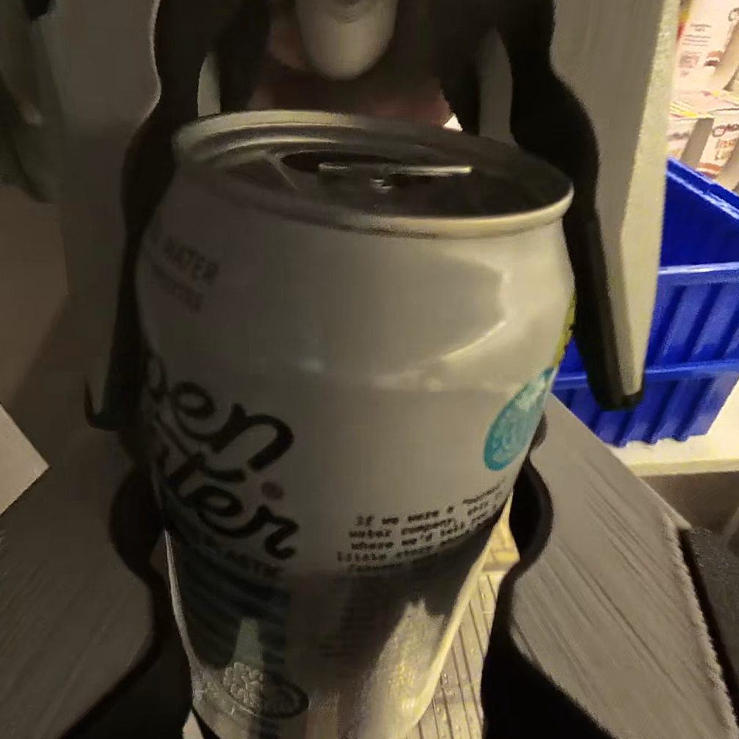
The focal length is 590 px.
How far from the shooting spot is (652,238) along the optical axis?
0.096 m

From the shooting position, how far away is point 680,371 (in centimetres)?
52.7

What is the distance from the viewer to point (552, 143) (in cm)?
10.1

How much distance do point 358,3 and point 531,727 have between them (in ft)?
0.445

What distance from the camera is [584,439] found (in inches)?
4.40

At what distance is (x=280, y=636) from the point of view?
9.0 centimetres

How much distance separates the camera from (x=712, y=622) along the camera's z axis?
0.242 feet

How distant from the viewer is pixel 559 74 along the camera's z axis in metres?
0.095

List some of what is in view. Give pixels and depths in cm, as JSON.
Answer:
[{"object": "sink", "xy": [720, 506], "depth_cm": 63.2}, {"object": "can", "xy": [345, 330], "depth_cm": 6.8}]

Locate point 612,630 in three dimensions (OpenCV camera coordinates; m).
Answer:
(0.030, 0.033, 0.072)

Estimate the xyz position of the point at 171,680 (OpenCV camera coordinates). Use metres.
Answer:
(-0.024, 0.038, 0.067)

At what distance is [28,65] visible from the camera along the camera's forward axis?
26.9cm
